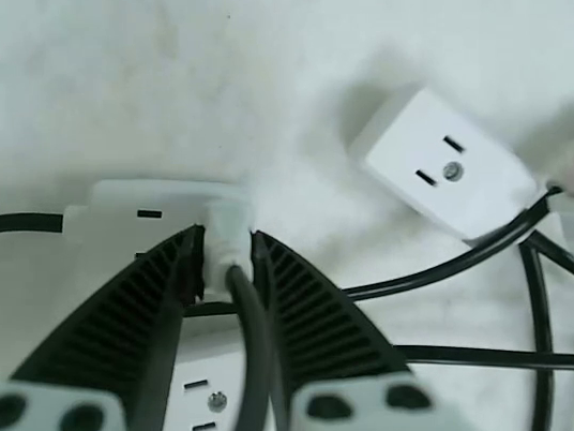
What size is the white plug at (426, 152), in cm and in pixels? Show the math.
Real size ≈ 4.8 cm
Opposite edges: (375, 114), (513, 217)
Size in pixels = sqrt((513 - 375)^2 + (217 - 114)^2) = 172 px
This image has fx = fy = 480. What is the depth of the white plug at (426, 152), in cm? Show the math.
Distance from the camera = focal length * real size / size in pixels = 480 * 4.8 / 172 = 13.4 cm
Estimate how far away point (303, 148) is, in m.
0.151
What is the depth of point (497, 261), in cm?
15.7
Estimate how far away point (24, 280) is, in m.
0.146
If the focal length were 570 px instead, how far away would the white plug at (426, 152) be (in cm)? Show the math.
Distance from the camera = focal length * real size / size in pixels = 570 * 4.8 / 172 = 15.9 cm
